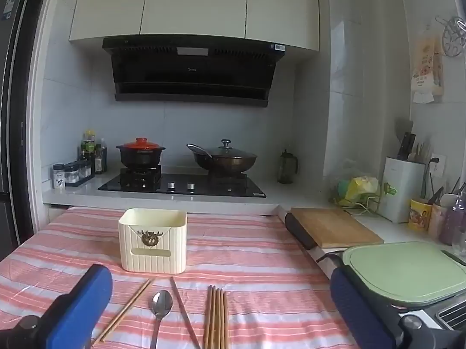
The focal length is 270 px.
If the centre marker had to be moved to sit on the red-lidded pot @ (139, 154), should the marker go right or left?
Options: right | left
left
Which side edge of the image, left or right, would the red-lidded pot @ (139, 154) reach if pushed sideways along the longest route out?
Options: left | right
right
